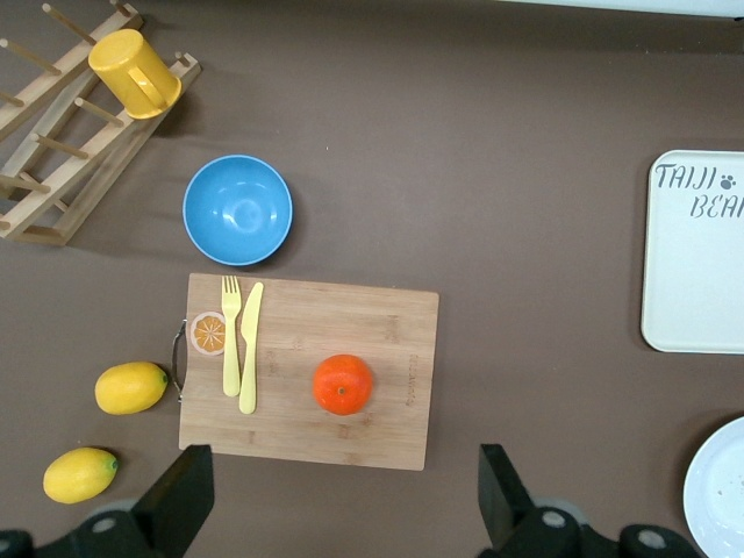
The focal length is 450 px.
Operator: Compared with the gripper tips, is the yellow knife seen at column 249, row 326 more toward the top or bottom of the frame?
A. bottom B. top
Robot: B. top
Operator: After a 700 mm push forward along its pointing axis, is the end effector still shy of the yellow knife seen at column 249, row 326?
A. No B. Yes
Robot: A. No
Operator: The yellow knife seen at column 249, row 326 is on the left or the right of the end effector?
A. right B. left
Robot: B. left
